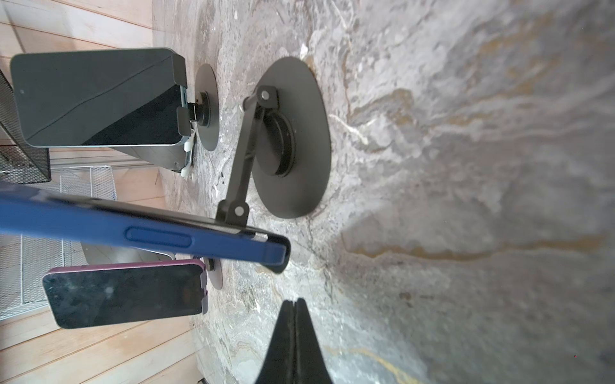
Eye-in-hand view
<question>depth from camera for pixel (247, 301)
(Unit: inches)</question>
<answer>8.2 in</answer>
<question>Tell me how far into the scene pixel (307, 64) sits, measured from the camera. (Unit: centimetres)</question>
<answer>10.1 cm</answer>
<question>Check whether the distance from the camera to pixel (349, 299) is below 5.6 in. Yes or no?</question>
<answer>Yes</answer>
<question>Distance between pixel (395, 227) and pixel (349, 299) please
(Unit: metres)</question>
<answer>0.042 m</answer>
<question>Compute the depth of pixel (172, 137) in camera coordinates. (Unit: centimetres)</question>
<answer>18.0 cm</answer>
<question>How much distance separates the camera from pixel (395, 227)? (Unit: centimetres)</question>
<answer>7.6 cm</answer>
